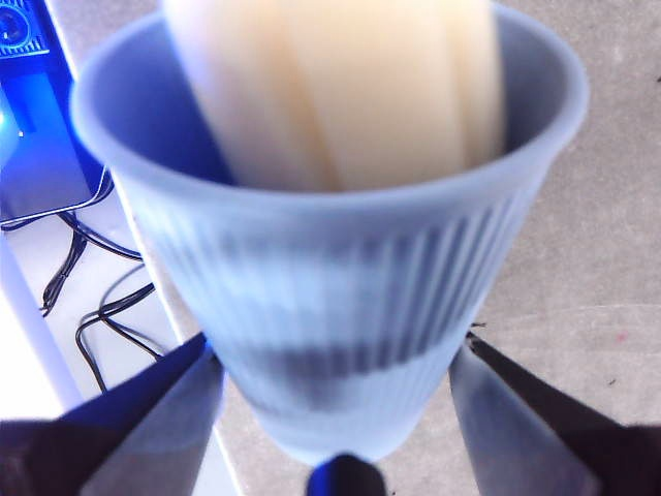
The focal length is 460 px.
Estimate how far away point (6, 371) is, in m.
0.19
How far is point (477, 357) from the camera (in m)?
0.11
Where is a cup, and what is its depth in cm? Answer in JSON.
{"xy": [331, 300], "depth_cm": 7.5}
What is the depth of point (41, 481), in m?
0.06
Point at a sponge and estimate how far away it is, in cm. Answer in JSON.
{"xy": [341, 84], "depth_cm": 10.4}
